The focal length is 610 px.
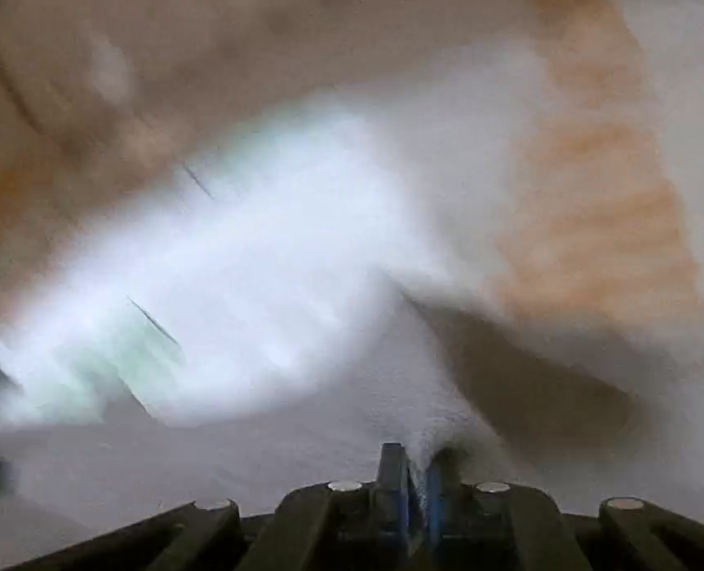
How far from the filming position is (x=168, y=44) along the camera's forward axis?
3.682 feet

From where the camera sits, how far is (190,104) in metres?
1.14

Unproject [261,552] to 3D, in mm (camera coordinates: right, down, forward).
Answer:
(-13, 35, 74)

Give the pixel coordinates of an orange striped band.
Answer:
[594, 208]

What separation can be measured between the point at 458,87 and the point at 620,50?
159 mm

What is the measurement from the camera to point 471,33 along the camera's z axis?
69.3cm

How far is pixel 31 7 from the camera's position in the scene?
1165 millimetres

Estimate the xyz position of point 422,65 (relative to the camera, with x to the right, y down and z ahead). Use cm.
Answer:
(7.7, -25.5, 66.8)

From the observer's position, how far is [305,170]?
554 millimetres

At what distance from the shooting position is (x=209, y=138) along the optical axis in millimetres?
993

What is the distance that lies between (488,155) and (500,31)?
13.34 inches

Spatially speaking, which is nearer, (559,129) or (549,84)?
(559,129)

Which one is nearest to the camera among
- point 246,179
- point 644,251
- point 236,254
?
point 644,251

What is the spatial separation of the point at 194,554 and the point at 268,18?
1.10m

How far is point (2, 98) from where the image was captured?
1.29 metres

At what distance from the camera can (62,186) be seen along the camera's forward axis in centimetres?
118.0

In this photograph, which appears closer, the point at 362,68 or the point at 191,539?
the point at 191,539

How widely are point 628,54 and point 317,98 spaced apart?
1.460 ft
